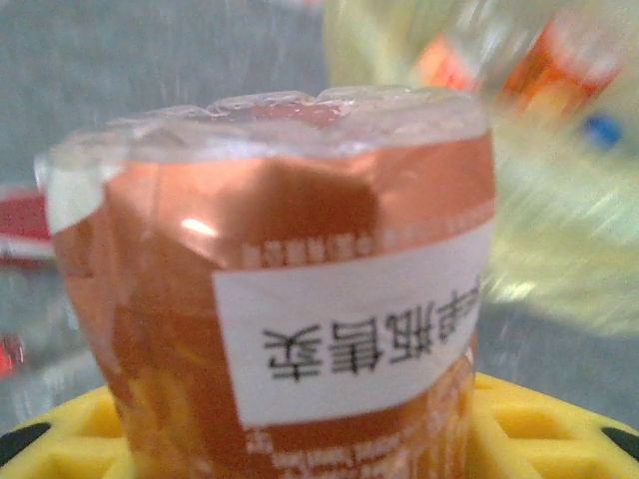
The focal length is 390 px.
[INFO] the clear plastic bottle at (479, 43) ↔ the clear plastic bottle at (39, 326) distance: 0.448 m
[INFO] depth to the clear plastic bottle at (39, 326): 0.349 m
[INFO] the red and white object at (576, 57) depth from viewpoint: 0.275 m
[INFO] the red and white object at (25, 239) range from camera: 0.328 m
